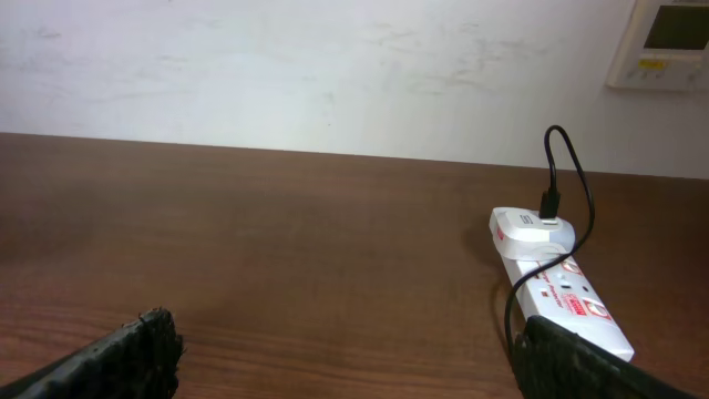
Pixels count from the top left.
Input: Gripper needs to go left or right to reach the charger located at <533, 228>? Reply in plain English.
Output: For alignment with the charger located at <533, 228>, the direction of travel is right.
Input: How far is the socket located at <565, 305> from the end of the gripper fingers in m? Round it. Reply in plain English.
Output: From the fingertips, the distance to the socket located at <565, 305> comes to 0.28 m.
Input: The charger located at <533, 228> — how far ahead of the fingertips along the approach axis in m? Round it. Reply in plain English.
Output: The along-axis distance from the fingertips to the charger located at <533, 228> works out to 0.23 m.
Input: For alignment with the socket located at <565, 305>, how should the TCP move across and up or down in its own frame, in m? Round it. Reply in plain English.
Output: In the gripper frame, pointing the fingers straight at the socket located at <565, 305> calls for a shift of 0.18 m right and 0.13 m down.
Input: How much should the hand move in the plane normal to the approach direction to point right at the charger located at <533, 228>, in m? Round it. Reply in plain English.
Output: To center the charger located at <533, 228> on the tool axis, the gripper moves 0.17 m right and 0.10 m down.
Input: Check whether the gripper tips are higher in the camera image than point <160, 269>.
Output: No.
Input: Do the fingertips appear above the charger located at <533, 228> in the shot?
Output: No.
